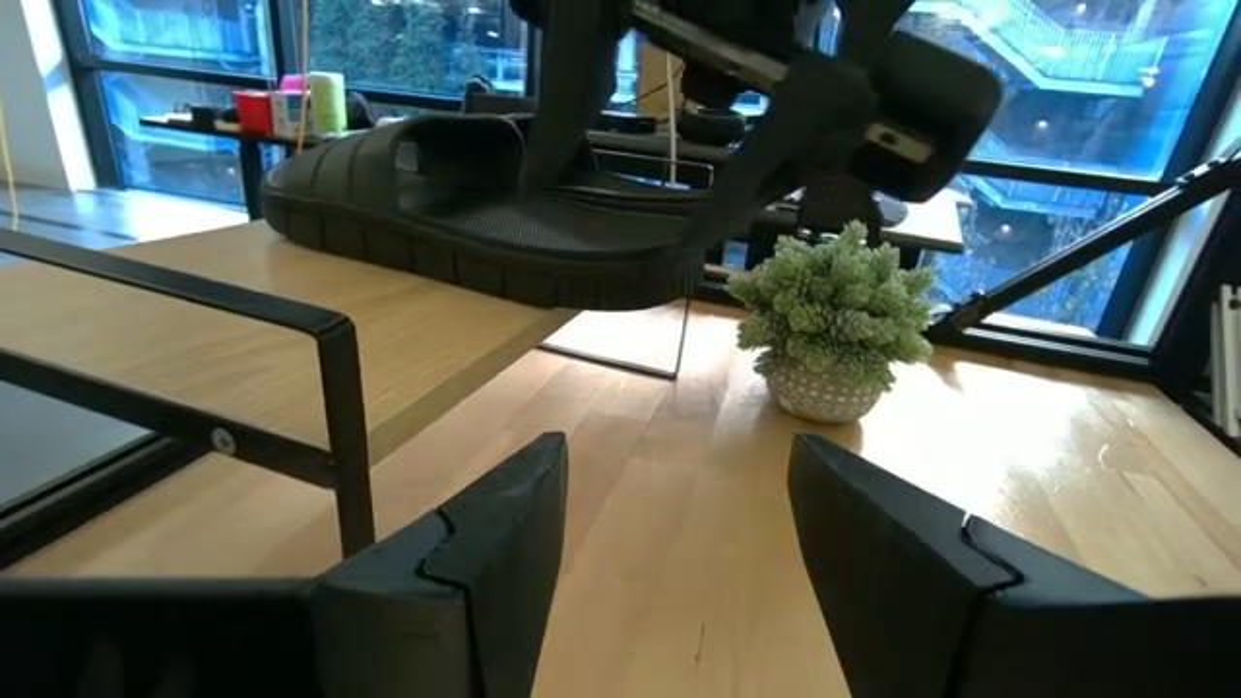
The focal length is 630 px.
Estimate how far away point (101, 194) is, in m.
3.79
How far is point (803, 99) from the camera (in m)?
0.19
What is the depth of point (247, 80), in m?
3.42
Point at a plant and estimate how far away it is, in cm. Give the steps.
Location: (838, 303)
Edge pixels: (736, 298), (930, 308)
Span in pixels = √((930 − 736)² + (308 − 298)²) = 194 px
Physical span ≈ 14.2 cm
Depth = focal length × physical span / span in pixels = 630 × 14.2 / 194 = 46.1 cm
